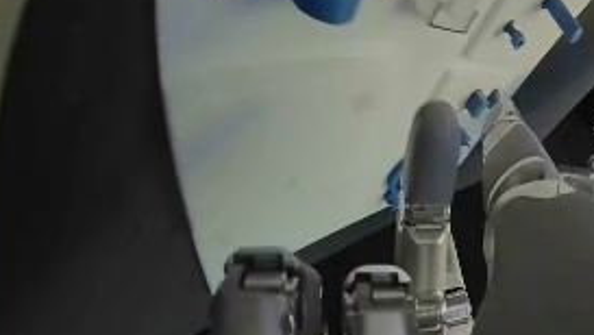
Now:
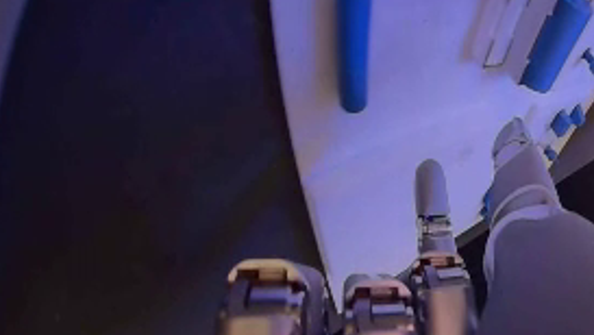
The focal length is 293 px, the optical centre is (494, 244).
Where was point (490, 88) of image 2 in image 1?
[399, 23]
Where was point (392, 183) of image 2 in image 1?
[275, 122]
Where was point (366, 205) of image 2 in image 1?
[242, 143]
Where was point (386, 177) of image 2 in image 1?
[267, 110]
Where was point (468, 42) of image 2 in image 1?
out of view
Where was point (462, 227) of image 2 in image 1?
[360, 214]
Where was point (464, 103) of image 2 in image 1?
[367, 39]
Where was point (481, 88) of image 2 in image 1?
[389, 26]
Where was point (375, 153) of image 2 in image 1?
[255, 71]
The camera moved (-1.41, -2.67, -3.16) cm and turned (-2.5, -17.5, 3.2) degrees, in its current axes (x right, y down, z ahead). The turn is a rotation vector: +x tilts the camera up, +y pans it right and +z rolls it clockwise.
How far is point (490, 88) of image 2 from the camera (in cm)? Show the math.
Match in image 1: (399, 23)
Lens distortion: too large to triangulate
Depth by eye ~ 21.4 cm
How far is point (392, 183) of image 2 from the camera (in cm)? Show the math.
Match in image 1: (275, 122)
Lens distortion: too large to triangulate
Depth by eye ~ 21.8 cm
